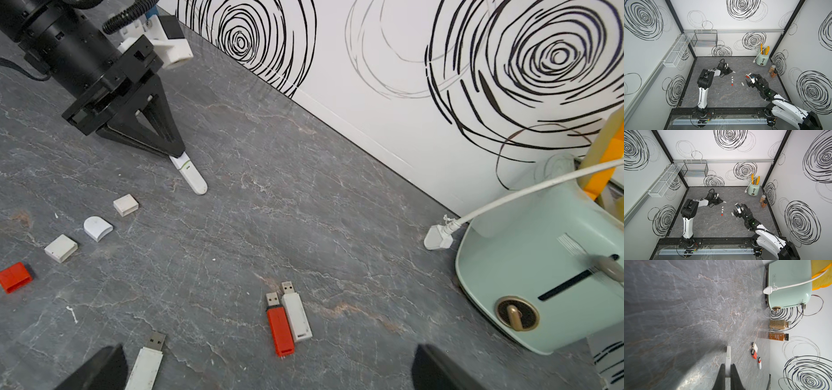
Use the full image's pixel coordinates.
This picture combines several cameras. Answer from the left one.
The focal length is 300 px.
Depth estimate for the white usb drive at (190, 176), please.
32.9 cm
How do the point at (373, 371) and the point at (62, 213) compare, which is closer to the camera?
the point at (62, 213)
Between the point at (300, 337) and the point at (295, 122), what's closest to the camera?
the point at (300, 337)
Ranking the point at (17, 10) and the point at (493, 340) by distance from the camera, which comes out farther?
the point at (493, 340)
